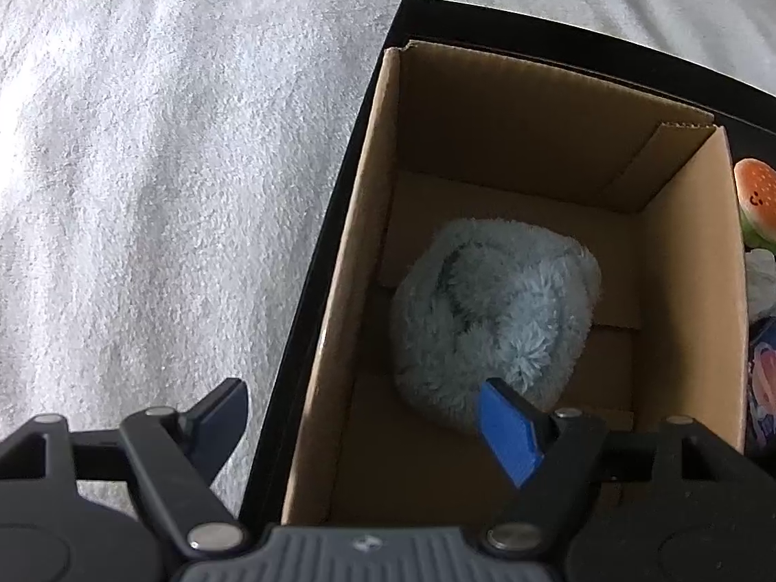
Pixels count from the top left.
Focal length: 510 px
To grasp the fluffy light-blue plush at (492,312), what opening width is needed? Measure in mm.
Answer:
About 74 mm.
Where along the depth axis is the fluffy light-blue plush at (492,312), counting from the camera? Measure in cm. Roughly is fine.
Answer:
About 17 cm.
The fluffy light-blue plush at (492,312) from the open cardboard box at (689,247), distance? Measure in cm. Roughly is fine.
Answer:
About 10 cm.
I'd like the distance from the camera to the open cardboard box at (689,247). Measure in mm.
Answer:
About 193 mm.
